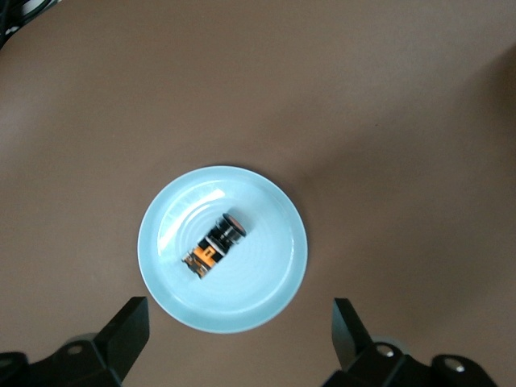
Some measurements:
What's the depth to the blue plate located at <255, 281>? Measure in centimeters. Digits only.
35.8
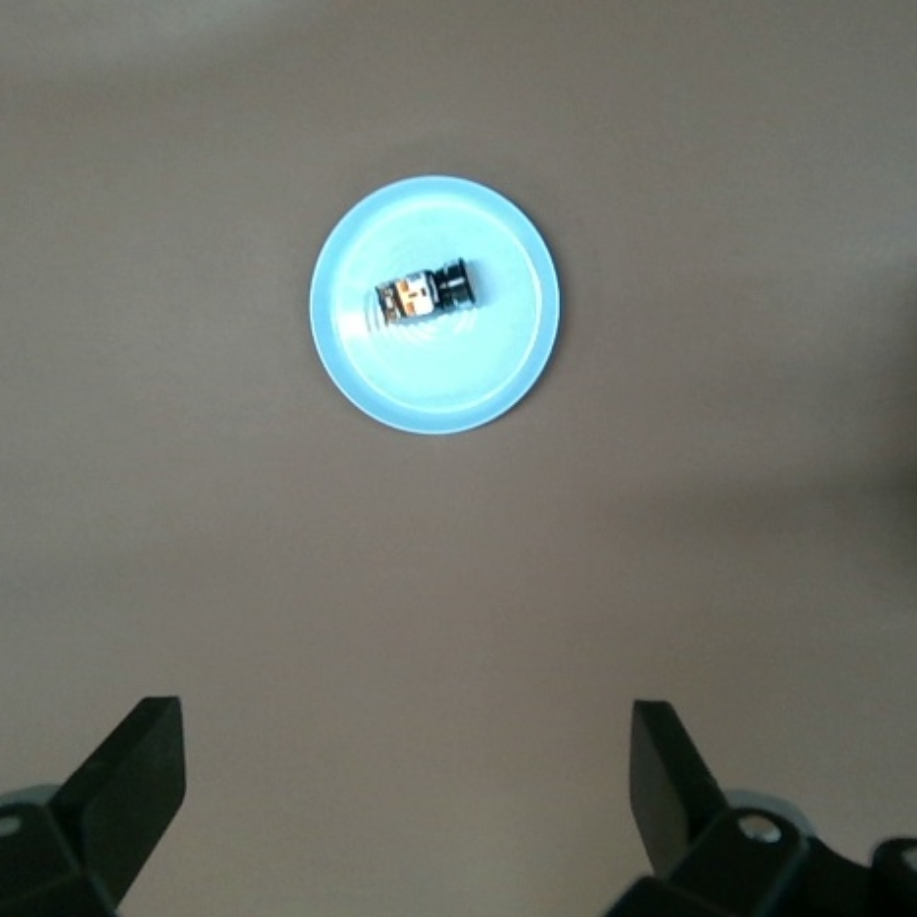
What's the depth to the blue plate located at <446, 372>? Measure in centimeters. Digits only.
57.4
